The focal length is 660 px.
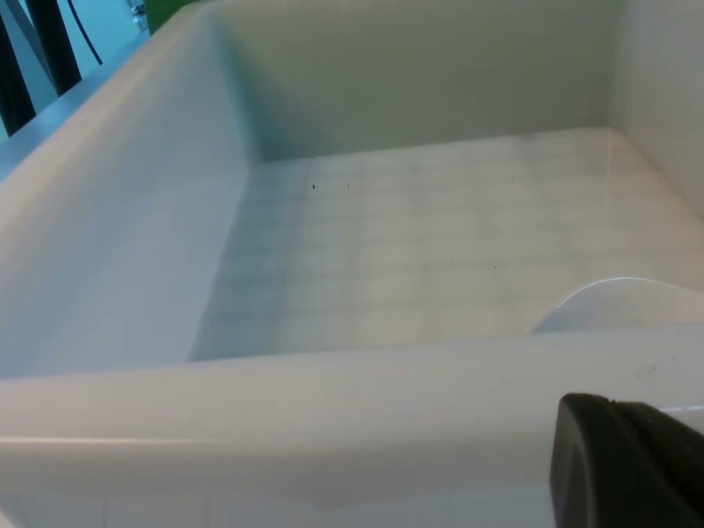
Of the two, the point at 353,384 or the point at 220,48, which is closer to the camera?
the point at 353,384

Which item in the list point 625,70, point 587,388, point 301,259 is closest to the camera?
point 587,388

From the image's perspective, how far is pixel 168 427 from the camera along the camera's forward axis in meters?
0.133

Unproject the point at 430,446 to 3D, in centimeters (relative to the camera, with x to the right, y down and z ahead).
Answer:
(1.5, 3.5, 12.5)

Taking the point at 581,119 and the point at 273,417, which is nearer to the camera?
the point at 273,417

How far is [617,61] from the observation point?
21.72 inches

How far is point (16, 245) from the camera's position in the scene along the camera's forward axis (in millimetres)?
242

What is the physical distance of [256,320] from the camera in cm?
40.4

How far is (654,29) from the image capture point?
48.9cm

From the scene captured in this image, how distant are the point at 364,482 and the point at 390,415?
0.014m

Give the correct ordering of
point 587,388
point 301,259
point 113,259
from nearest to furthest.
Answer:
point 587,388 < point 113,259 < point 301,259

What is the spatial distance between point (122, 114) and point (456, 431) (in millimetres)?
293

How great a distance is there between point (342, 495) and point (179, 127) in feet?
1.143

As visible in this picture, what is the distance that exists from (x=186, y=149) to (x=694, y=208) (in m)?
0.343

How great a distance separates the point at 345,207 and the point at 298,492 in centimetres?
39.4

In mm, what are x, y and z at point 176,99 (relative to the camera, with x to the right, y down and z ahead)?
(-115, -108, 440)

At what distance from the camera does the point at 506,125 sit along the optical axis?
589 mm

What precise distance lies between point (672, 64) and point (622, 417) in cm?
43.9

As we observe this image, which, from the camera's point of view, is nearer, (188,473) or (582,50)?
(188,473)

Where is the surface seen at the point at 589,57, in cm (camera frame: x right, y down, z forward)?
(19.8, -17.2, 55.5)

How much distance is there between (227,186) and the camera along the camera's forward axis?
20.43 inches

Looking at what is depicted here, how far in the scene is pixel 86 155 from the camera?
0.307 meters

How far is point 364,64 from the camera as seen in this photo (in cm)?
56.8
